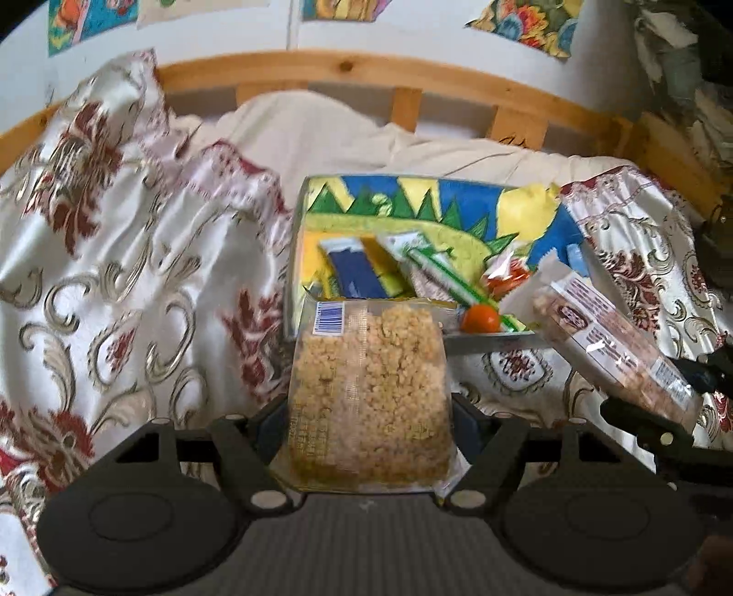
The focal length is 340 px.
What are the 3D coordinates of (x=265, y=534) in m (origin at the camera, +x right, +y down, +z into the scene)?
(-0.018, 0.039, 0.050)

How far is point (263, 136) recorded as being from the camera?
40.4 centimetres

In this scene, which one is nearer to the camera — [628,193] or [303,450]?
[303,450]

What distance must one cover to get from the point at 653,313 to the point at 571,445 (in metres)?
0.382

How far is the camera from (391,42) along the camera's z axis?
1.475 ft

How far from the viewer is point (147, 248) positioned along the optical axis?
0.278 m

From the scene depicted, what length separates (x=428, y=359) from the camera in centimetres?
15.3

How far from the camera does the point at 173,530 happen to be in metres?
0.046

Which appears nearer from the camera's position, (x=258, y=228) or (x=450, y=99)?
(x=258, y=228)

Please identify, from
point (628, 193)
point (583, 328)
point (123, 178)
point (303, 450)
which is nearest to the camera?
point (303, 450)

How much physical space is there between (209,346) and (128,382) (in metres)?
0.072

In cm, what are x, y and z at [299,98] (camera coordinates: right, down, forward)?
(-10.5, -33.2, 42.8)

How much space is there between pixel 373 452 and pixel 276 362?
0.166 m

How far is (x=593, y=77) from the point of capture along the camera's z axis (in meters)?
0.472

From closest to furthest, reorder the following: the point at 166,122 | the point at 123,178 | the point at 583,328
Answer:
the point at 583,328
the point at 123,178
the point at 166,122

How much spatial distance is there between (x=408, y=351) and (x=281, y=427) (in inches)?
2.63

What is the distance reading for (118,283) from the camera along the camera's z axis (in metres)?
0.273

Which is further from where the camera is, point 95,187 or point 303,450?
point 95,187

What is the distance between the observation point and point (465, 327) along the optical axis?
0.289m

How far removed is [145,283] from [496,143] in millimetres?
573

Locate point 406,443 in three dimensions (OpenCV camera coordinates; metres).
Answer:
(0.015, 0.049, 0.127)

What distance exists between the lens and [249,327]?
0.284m

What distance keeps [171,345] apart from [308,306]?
114 mm
